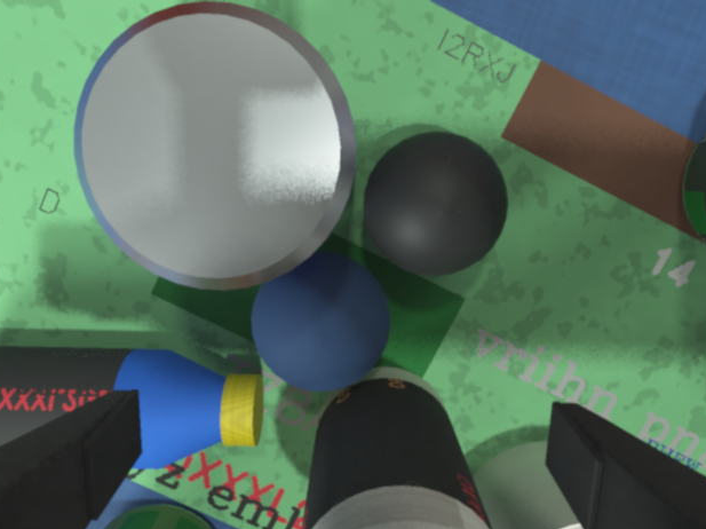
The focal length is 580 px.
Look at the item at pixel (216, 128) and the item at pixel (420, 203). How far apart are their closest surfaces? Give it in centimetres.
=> 0.5
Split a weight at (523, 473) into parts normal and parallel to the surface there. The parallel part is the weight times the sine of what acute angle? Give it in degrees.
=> 85
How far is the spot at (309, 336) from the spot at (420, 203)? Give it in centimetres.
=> 6.2
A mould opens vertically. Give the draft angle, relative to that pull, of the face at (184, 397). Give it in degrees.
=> 48
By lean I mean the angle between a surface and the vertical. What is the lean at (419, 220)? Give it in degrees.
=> 68
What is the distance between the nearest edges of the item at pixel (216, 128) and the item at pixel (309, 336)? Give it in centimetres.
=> 0.4
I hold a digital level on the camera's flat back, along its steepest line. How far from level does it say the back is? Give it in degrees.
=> 9
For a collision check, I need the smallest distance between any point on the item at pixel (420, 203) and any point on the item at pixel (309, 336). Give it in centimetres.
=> 0.9
